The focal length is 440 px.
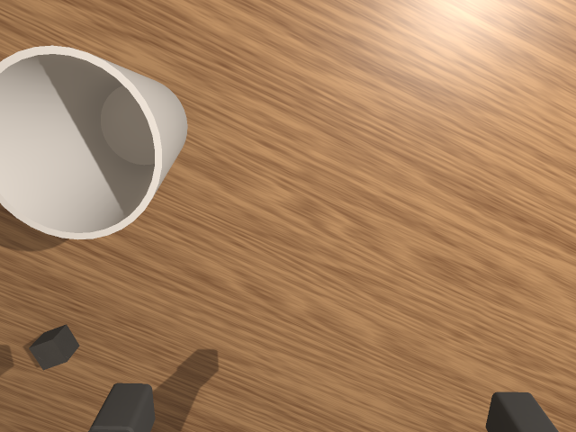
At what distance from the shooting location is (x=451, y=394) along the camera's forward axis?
330 mm

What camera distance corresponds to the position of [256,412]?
33.7cm

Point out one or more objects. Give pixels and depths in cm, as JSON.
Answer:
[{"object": "cup", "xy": [74, 139], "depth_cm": 24.2}, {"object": "cube", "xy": [54, 347], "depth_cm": 29.9}]

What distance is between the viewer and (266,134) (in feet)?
0.895

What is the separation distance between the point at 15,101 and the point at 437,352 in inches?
11.84

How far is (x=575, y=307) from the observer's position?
0.307m

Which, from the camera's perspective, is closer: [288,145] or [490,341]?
[288,145]

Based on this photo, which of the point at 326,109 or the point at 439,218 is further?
the point at 439,218

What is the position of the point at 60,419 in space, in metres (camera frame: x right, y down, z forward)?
(-0.178, 0.160, 0.342)

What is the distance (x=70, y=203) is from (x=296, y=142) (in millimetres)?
133

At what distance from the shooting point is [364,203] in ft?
0.937

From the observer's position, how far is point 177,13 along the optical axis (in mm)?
252

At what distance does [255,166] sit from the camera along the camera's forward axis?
279mm

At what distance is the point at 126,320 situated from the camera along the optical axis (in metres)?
0.314

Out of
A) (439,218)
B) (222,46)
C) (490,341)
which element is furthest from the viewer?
(490,341)

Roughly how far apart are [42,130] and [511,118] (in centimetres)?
26.3

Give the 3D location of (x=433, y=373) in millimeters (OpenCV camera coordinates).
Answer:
(107, 115, 324)

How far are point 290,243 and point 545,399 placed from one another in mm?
227
